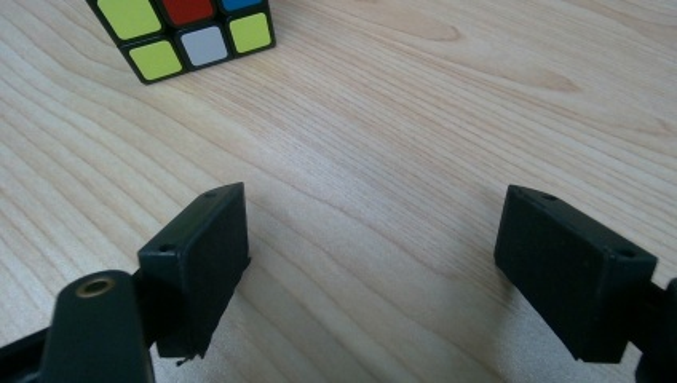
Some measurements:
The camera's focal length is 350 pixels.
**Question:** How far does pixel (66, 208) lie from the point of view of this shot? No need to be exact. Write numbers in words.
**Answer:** One hundred eleven millimetres

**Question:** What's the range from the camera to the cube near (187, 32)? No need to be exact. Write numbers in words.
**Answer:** One hundred twenty-three millimetres

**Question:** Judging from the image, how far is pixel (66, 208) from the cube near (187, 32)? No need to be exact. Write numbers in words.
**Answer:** Seventy-two millimetres

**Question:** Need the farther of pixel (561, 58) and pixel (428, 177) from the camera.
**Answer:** Pixel (561, 58)

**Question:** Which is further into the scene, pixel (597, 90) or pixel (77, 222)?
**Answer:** Pixel (597, 90)

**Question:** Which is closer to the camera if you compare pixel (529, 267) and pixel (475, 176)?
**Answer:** Pixel (529, 267)

